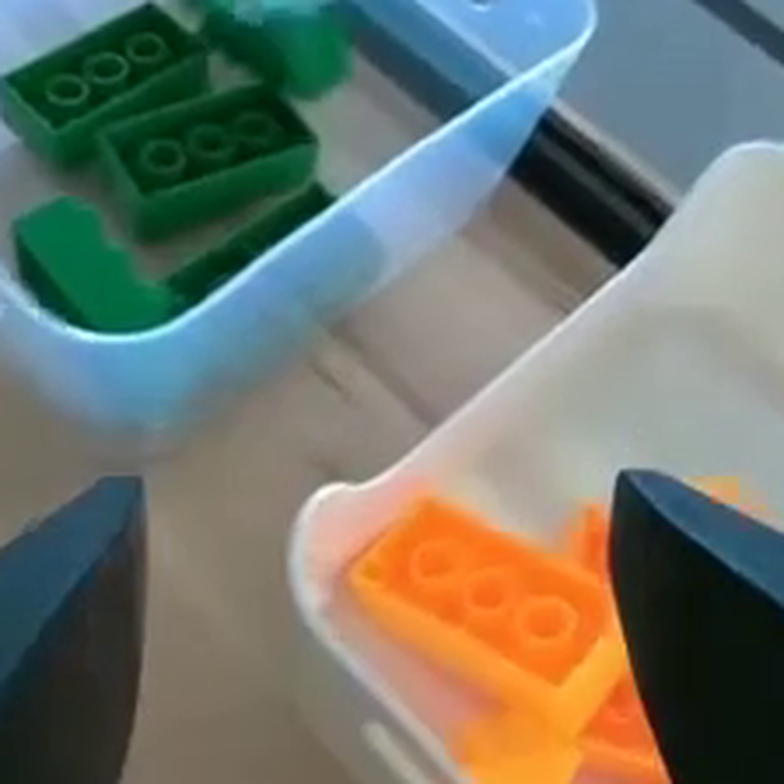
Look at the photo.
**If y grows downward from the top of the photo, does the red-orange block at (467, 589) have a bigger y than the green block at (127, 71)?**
yes

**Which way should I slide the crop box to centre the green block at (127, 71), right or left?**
left

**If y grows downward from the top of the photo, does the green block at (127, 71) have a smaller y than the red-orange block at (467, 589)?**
yes

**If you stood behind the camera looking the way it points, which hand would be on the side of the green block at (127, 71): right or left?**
left

